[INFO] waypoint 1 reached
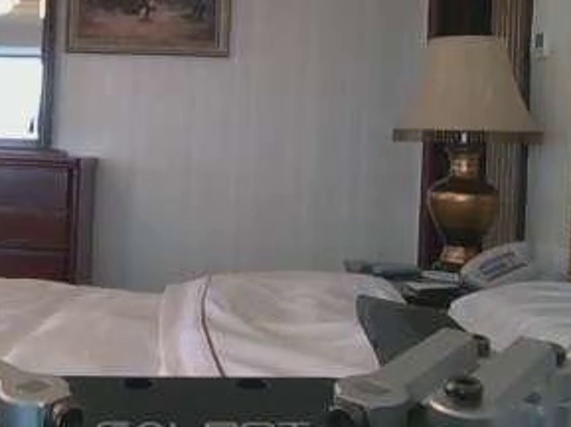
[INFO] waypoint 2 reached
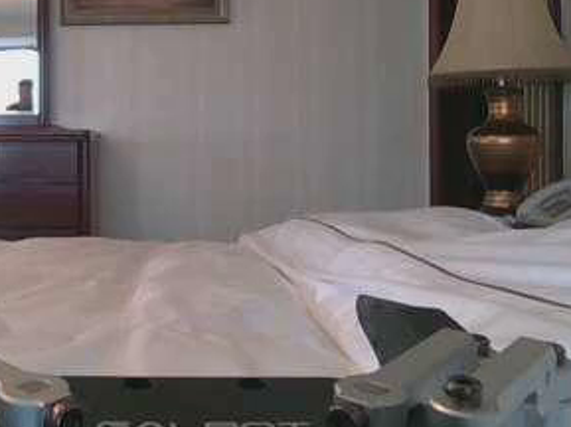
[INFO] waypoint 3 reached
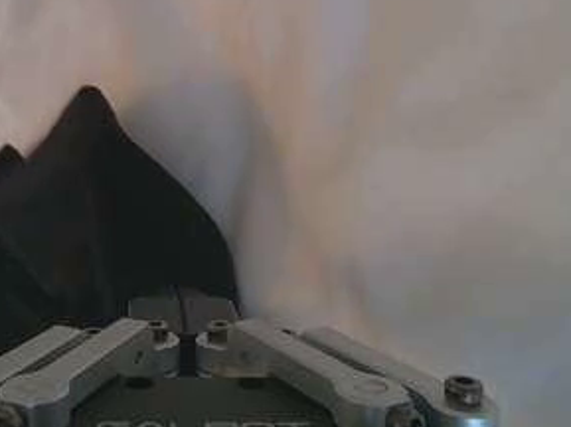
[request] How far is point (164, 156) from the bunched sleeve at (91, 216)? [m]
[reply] 0.04 m
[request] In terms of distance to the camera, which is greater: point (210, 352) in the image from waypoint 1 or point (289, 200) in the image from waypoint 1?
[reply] point (289, 200) in the image from waypoint 1
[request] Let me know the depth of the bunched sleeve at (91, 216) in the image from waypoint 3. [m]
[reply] 0.29 m
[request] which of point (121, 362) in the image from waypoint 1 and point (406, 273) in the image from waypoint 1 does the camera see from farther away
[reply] point (406, 273) in the image from waypoint 1
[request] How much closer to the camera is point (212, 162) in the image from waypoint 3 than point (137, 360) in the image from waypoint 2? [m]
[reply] 0.44 m
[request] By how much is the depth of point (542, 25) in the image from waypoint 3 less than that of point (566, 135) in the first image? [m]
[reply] 2.08 m
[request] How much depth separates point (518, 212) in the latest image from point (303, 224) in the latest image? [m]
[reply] 0.05 m
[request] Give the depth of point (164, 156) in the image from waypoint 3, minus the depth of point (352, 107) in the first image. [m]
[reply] -3.39 m
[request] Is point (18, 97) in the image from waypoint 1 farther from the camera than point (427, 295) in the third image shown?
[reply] yes
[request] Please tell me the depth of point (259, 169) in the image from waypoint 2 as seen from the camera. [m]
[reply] 3.60 m
